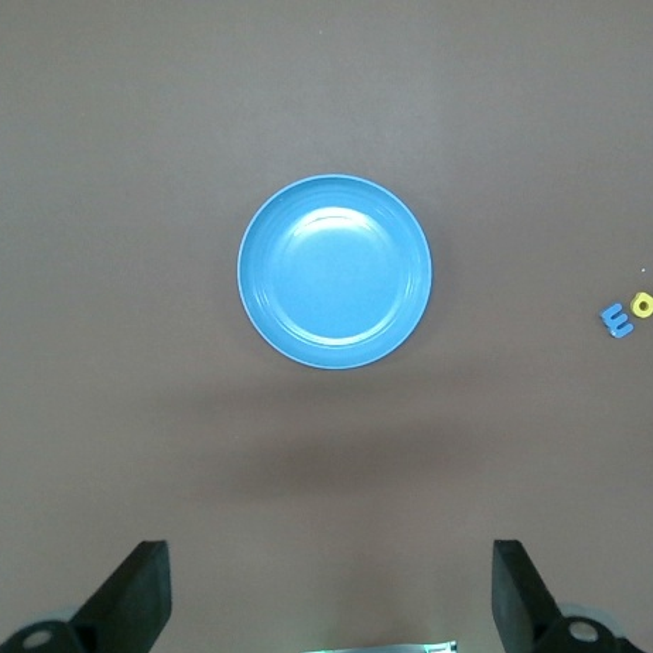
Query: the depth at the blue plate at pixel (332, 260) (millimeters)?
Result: Roughly 572 mm from the viewpoint.
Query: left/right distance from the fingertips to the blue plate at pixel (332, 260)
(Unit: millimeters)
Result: Around 27 mm to the left.
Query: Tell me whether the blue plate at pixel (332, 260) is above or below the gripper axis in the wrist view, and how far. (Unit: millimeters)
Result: Offset is 114 mm up.
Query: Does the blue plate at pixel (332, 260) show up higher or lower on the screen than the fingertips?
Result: The blue plate at pixel (332, 260) is higher in the photo.
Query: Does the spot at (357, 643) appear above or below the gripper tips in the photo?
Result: The spot at (357, 643) appears below the gripper tips in the photo.
